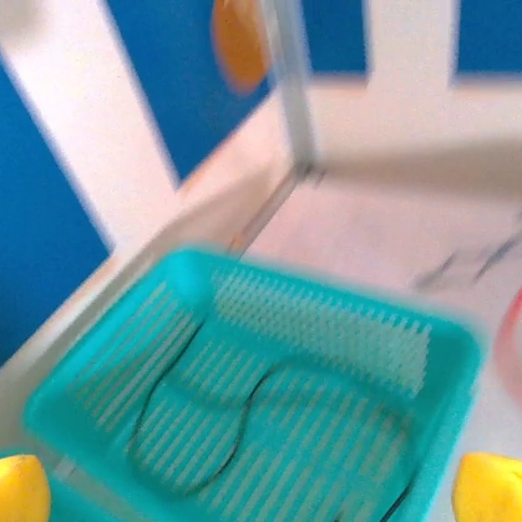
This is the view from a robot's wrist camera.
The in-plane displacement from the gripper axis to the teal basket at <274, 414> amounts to 3.0 centimetres right and 25.3 centimetres down.
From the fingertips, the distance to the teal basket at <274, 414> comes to 41.9 centimetres.
